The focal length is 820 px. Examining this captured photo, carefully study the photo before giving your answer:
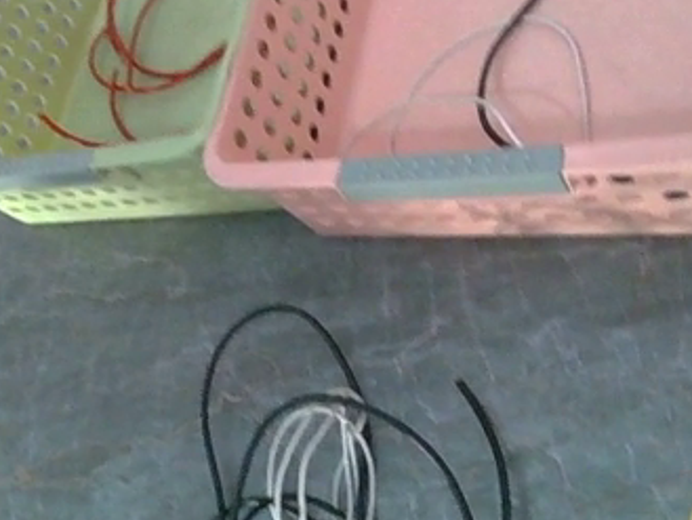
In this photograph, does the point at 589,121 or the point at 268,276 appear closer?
the point at 589,121

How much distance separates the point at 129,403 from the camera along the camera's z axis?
15.87 inches

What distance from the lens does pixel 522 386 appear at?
1.048 ft

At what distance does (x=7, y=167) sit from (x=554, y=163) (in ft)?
0.847

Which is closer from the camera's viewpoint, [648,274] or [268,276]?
[648,274]

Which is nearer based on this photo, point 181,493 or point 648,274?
point 648,274

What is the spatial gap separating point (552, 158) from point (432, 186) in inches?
1.62

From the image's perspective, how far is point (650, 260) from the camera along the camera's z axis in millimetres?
315

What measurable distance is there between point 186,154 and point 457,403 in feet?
0.482

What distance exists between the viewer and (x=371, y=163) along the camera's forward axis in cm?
28.5

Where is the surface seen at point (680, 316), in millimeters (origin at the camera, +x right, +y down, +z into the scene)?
(121, 20, 303)

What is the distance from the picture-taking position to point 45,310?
1.497 ft

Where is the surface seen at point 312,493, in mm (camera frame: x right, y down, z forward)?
(-14, 96, 341)

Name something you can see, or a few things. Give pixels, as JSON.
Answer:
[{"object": "thin white cable", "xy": [583, 78]}]

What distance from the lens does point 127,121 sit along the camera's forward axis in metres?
0.480

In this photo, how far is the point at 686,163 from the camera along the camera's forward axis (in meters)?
0.233

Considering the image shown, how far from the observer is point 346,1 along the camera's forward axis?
41.2 centimetres

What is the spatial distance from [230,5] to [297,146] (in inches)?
6.00
